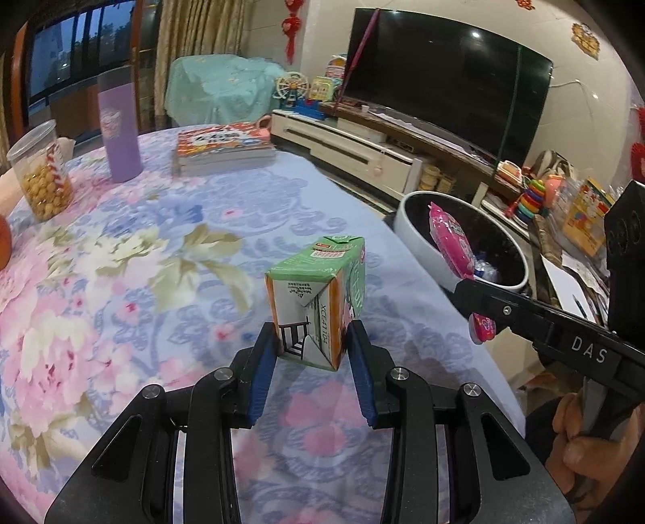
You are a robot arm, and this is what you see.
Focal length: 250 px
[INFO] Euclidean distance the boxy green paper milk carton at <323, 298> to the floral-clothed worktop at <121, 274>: 7.7 in.
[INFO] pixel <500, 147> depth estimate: 31.4 in.
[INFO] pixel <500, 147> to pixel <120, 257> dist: 52.5 in.
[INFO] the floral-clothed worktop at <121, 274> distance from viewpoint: 7.1 in.
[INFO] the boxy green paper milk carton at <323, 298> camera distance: 3.9 in.
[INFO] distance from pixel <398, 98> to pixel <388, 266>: 55.3 in.
